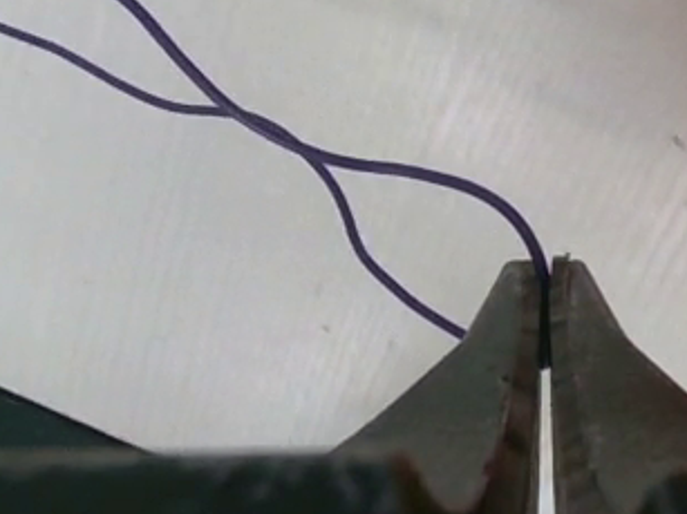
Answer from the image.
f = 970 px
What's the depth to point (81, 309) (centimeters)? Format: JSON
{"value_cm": 35.0}

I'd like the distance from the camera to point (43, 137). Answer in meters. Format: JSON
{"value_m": 0.322}

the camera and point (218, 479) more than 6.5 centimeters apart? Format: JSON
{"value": false}

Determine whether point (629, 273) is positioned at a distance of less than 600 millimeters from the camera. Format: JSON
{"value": true}

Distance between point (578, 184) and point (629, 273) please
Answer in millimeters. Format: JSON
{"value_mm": 33}

